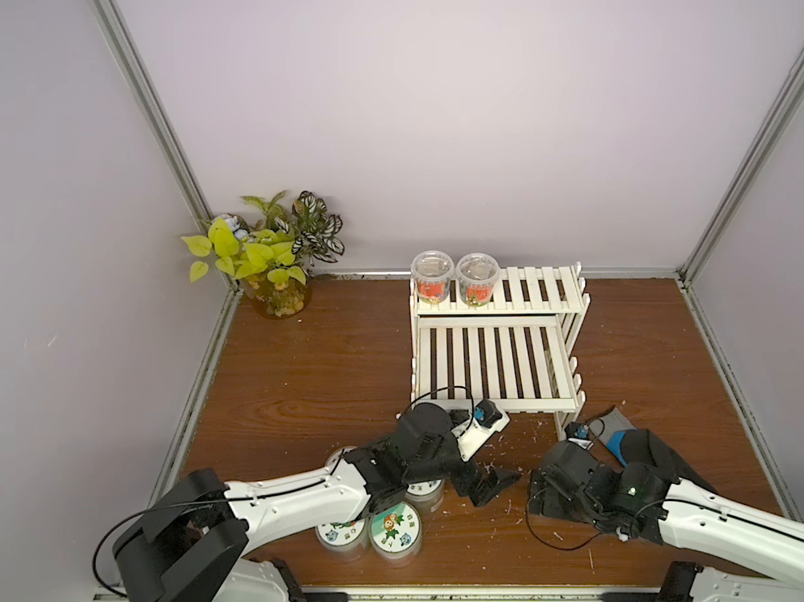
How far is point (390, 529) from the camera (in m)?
0.76
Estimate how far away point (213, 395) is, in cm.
103.3
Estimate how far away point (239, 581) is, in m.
0.54
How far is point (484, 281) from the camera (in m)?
0.75
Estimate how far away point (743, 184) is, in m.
1.02
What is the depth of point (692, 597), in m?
0.63
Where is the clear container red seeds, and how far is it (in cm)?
(433, 270), 76.8 cm
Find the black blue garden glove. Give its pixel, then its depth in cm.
(640, 447), 92.3 cm
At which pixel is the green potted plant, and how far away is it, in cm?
(271, 255), 97.8 cm
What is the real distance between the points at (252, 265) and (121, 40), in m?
0.43
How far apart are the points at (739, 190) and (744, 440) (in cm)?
52.9
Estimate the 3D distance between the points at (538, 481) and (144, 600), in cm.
52.9
